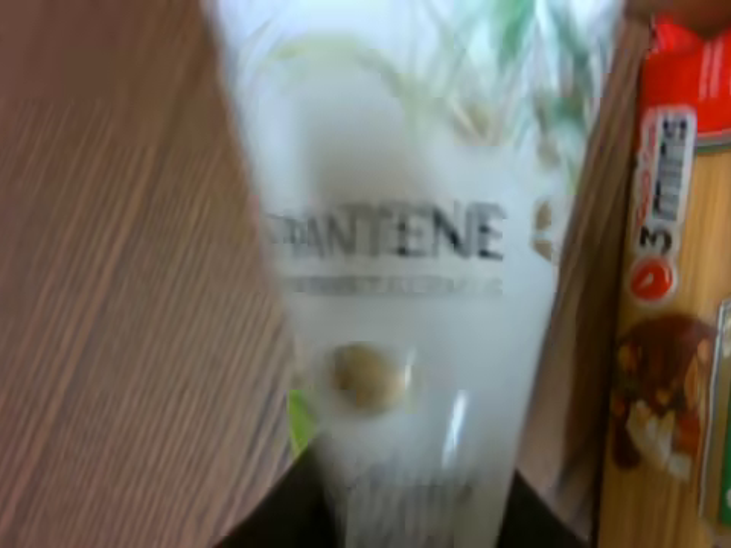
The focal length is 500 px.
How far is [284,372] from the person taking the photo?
223mm

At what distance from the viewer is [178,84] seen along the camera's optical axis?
0.243 metres

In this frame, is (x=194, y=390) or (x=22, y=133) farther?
(x=22, y=133)

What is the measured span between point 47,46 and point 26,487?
8.41 inches

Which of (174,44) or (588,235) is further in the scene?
(174,44)

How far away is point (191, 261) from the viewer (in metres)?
0.235

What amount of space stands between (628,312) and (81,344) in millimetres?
242

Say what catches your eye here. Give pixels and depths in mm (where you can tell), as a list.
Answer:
- blurred white Pantene tube [405,306]
- red spaghetti packet [725,306]: 150 mm

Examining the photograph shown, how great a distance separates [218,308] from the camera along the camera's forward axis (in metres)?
0.231

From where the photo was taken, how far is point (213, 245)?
9.20 inches

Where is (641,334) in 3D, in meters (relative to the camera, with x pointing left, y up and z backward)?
(-0.102, -0.022, -0.175)

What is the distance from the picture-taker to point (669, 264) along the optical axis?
6.62 inches

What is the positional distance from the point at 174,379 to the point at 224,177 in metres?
0.096

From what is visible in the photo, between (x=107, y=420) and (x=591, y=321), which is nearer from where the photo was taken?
(x=591, y=321)

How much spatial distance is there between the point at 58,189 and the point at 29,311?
2.36 inches

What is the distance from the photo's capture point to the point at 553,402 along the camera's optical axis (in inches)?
7.95

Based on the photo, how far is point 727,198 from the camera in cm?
15.4

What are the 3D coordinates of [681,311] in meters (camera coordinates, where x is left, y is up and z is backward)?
(-0.109, -0.013, -0.162)
